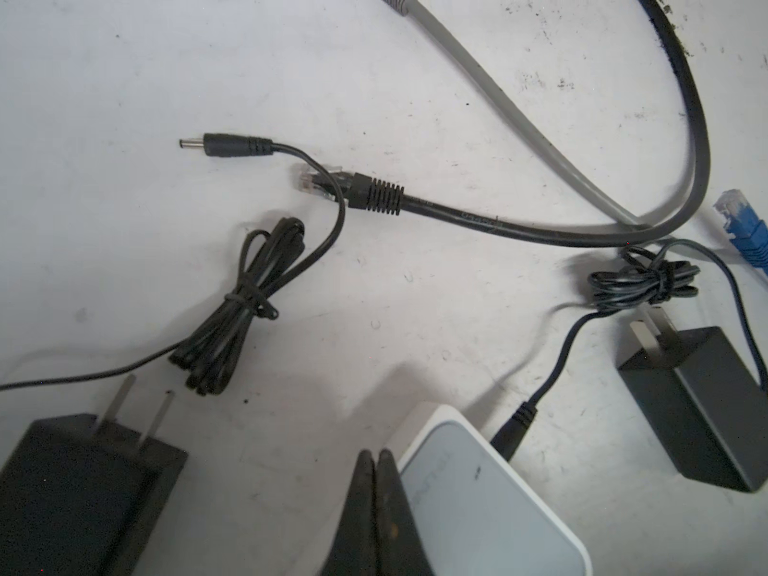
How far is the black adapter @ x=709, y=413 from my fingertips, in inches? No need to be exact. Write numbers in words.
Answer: Five inches
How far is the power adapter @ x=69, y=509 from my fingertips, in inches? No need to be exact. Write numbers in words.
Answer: Three inches
